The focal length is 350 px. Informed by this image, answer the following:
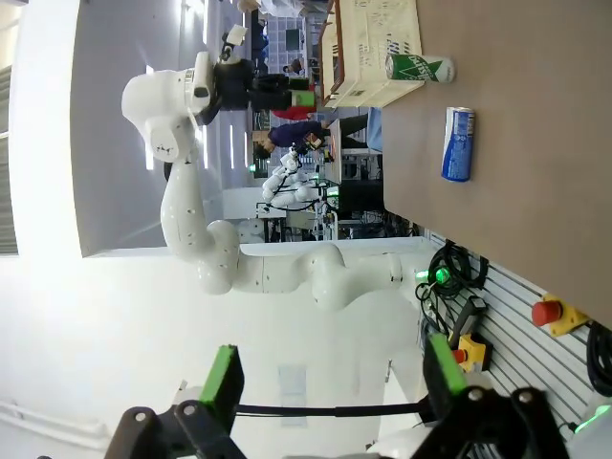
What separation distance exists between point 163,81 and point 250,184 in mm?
5328

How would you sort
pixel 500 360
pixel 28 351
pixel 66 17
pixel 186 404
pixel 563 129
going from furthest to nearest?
pixel 28 351 > pixel 66 17 > pixel 500 360 > pixel 563 129 > pixel 186 404

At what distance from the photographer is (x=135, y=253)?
1.996 m

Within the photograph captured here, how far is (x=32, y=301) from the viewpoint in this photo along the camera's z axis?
1922mm

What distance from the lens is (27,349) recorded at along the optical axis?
2.004 metres

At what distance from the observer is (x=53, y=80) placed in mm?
1652

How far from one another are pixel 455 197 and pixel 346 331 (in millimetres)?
1554

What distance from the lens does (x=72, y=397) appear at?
212.0 cm

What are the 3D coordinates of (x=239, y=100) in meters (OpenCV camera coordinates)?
(-0.092, -0.218, 0.514)

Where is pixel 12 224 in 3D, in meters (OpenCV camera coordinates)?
(-2.024, -0.109, 1.880)

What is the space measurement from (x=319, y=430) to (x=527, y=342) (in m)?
2.111

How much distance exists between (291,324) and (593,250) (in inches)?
73.64

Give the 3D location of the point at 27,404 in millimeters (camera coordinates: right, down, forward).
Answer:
(-2385, 1458, 2129)

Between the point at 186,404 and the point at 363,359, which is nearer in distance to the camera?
the point at 186,404

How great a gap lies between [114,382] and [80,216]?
46.68 inches

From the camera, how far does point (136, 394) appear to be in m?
2.132

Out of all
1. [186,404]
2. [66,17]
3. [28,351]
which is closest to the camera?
[186,404]

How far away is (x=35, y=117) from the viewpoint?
1.683 metres

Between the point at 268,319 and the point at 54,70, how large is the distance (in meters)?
2.123

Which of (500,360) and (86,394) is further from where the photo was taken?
(86,394)

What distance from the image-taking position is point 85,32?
1.729 metres

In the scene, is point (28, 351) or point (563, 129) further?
point (28, 351)

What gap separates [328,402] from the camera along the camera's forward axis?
7.360 feet
